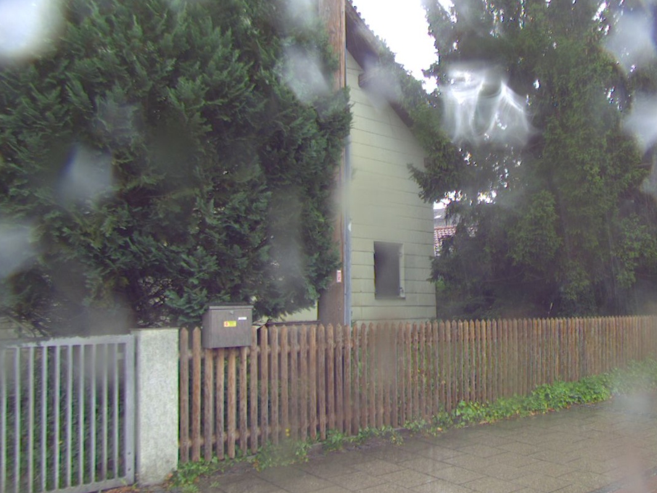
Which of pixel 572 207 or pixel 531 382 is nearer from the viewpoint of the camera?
pixel 531 382

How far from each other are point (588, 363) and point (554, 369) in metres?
1.01

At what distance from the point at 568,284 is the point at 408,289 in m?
4.31

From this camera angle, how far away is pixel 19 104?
13.6 feet

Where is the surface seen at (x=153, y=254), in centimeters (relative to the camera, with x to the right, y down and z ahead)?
(-130, 6, 471)

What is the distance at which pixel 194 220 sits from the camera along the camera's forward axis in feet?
15.4

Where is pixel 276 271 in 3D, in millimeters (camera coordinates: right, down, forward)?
(-475, 229, 5694)

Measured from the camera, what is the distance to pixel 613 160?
29.9 feet

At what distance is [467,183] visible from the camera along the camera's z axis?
10098 mm

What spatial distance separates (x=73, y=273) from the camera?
4817 millimetres

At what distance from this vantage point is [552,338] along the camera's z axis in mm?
7487

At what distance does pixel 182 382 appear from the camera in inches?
222

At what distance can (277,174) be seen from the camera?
510 centimetres

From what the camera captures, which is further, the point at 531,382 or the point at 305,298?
the point at 531,382

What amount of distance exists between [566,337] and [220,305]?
16.1 ft

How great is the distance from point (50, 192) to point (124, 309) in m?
1.53

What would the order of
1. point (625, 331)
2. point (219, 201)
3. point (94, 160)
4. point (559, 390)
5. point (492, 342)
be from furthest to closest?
point (625, 331) → point (559, 390) → point (492, 342) → point (219, 201) → point (94, 160)

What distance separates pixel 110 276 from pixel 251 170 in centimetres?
131

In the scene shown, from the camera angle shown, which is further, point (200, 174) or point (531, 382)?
point (531, 382)

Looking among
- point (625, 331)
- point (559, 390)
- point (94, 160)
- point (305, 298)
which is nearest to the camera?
point (94, 160)

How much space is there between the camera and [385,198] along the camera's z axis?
12.8 meters

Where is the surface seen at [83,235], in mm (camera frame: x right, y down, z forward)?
(-1673, -68, 4370)

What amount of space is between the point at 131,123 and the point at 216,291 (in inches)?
63.3
